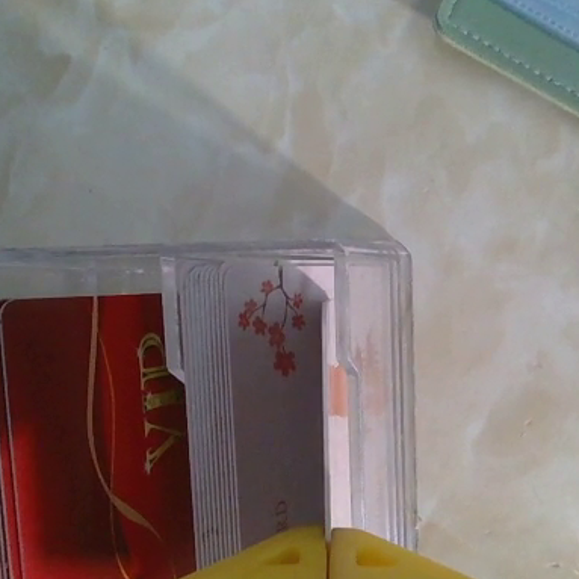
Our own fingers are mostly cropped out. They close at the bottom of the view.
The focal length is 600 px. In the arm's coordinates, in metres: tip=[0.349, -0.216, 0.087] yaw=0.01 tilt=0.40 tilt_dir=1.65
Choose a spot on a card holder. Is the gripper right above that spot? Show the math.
Card holder: pixel (476, 21)
Where the gripper would land: (331, 528)
Offset right in the image ≈ 0.035 m
Offset up in the image ≈ 0.112 m
Image right, in the arm's axes = (cos(yaw), sin(yaw)) = (cos(0.01), sin(0.01)) = (1.000, 0.010)
Image up, in the arm's axes = (-sin(yaw), cos(yaw)) = (-0.010, 1.000)
Move = offset right × image right + offset up × image up = 0.035 × (1.000, 0.010) + 0.112 × (-0.010, 1.000) = (0.034, 0.112) m
Goal = tip + move = (0.349, -0.216) + (0.034, 0.112) = (0.383, -0.104) m
Length of the move = √(0.034² + 0.112²) = 0.117 m
Lined up (within 0.02 m)? 0.117 ≥ 0.02, so no
